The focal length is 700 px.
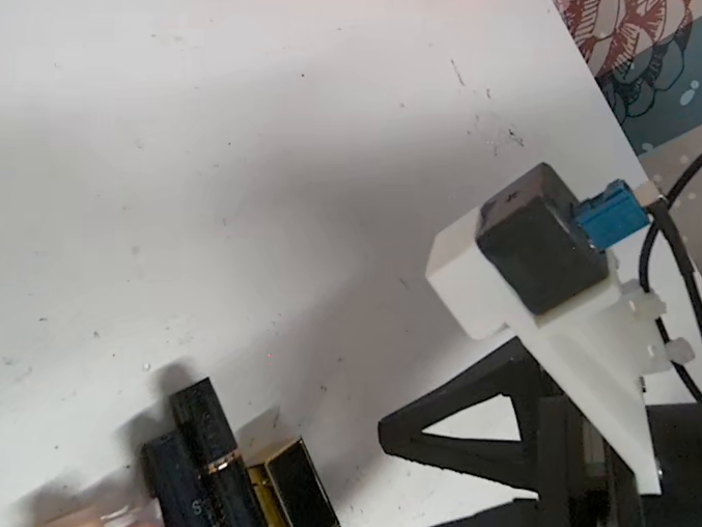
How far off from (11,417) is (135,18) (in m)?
0.194

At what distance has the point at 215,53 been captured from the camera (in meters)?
0.369

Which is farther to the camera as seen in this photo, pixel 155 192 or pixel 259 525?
pixel 155 192

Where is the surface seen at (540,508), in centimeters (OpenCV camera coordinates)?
(5.6, 6.9, 23.1)

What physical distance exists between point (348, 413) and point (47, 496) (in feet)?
0.494

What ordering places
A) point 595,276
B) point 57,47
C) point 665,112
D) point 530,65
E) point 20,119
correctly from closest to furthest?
point 595,276 < point 20,119 < point 57,47 < point 530,65 < point 665,112

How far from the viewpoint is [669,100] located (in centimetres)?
72.9

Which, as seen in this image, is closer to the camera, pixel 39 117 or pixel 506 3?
pixel 39 117

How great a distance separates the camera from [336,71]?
1.418 ft

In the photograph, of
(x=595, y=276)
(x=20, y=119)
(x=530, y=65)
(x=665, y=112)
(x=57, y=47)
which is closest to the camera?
(x=595, y=276)

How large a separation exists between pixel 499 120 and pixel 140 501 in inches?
15.13

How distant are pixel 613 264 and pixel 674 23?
1.923 feet

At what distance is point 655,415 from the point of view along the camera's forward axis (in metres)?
0.257

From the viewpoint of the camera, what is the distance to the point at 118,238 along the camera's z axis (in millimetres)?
296

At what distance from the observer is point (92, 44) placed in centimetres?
31.6

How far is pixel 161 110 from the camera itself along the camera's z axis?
1.089 ft

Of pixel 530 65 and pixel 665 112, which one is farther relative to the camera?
pixel 665 112

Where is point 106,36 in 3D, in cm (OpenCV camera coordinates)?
(-12.1, -10.4, 32.3)

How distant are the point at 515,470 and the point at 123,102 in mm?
233

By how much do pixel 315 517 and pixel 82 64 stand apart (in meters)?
0.214

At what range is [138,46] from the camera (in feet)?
1.098

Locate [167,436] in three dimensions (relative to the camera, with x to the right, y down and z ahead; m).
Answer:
(-0.072, 0.061, 0.268)

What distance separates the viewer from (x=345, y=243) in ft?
1.276
